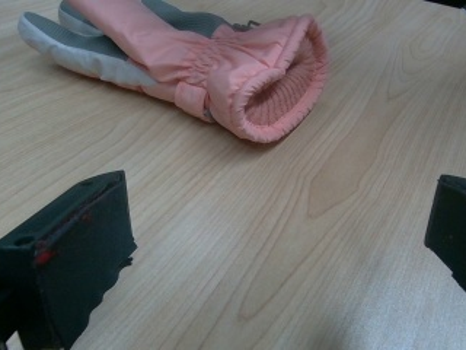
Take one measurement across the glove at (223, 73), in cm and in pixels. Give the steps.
Real size ~ 19.5 cm
Edge pixels: (44, 55), (322, 83)
Apparent size = sqrt((322 - 44)**2 + (83 - 55)**2) = 279 px
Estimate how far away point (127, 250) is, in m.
0.085
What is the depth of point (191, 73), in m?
0.184
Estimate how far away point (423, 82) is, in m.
0.249
